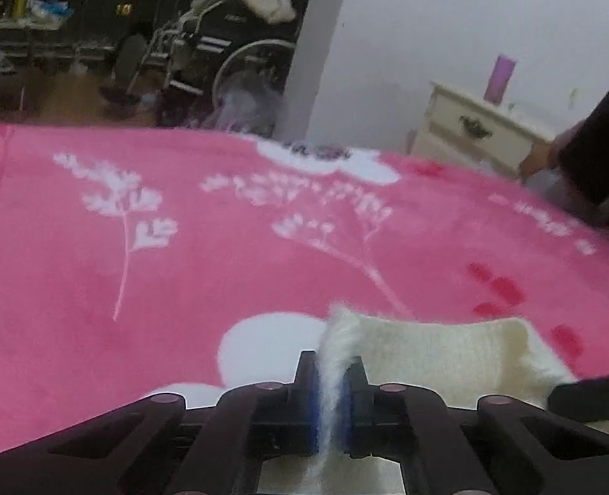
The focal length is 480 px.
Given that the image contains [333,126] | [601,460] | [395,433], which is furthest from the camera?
[333,126]

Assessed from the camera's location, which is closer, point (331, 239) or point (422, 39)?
point (331, 239)

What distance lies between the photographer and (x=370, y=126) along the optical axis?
5.621ft

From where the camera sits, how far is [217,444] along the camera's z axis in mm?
76

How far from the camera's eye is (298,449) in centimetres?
9.6

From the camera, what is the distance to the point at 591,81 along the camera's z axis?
4.581ft

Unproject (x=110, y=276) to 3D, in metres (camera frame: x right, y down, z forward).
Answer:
(-0.144, 0.021, 0.337)

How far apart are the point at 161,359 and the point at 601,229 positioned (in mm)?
855

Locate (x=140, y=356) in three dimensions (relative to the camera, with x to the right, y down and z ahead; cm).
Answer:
(-10.2, 6.7, 28.1)

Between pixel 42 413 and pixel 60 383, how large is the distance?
0.080 ft

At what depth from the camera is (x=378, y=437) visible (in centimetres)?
9.4

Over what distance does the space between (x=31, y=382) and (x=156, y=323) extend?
98mm

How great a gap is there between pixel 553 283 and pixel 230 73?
164.6 cm

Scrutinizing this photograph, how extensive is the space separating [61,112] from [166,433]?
2267mm

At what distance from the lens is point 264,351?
0.315m

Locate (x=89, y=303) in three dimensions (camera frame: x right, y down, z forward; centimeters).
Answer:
(-14.9, 3.8, 30.6)

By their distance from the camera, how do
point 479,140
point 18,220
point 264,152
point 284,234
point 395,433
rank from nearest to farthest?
point 395,433
point 18,220
point 284,234
point 264,152
point 479,140

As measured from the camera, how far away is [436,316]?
0.409 meters

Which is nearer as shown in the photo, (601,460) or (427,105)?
(601,460)

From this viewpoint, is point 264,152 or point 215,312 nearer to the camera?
point 215,312

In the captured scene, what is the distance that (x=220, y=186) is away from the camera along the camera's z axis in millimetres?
506

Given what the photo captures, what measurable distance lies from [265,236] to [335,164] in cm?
24.9

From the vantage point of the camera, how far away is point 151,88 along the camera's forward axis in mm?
1999
